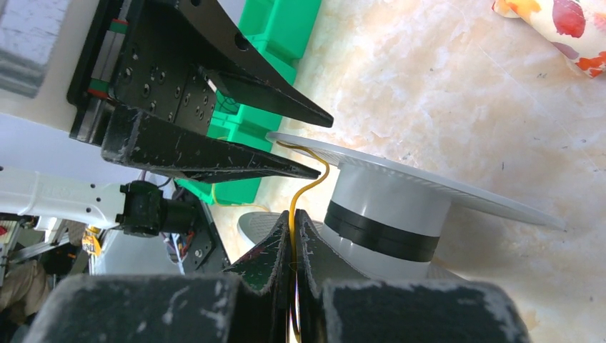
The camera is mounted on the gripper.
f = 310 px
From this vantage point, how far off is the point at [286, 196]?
0.449 m
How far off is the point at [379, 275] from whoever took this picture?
0.184 m
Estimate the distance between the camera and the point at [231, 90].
0.183 m
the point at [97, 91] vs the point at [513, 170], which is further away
The point at [513, 170]
